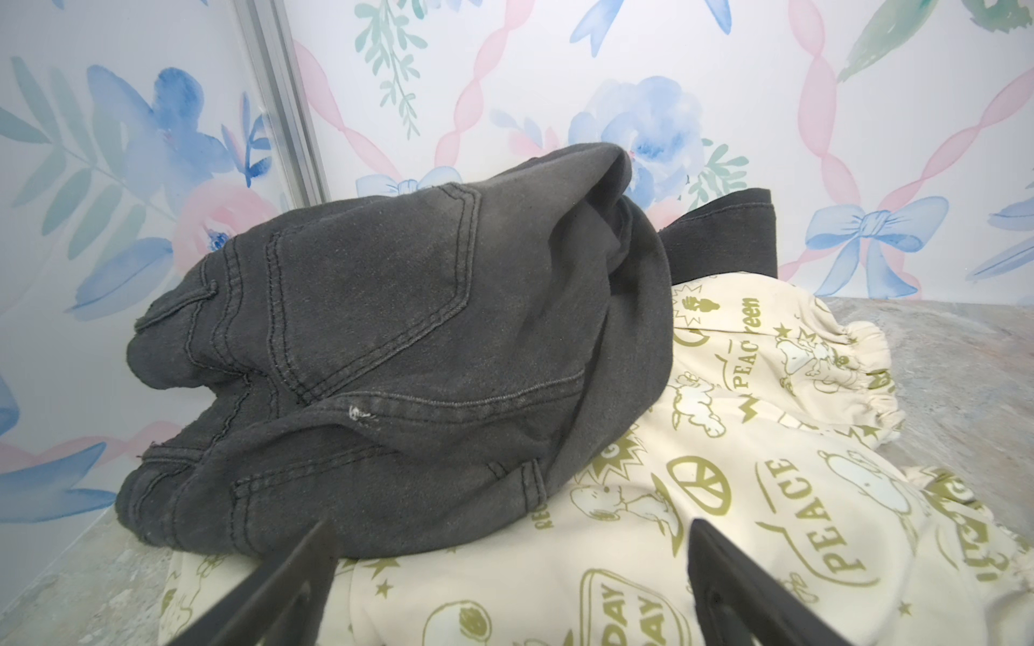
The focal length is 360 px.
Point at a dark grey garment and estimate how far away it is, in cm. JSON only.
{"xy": [391, 313], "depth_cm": 19.9}
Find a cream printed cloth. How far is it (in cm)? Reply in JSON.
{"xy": [727, 503], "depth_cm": 17.3}
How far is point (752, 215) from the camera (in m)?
0.281
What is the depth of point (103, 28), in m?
0.261
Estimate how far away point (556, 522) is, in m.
0.163
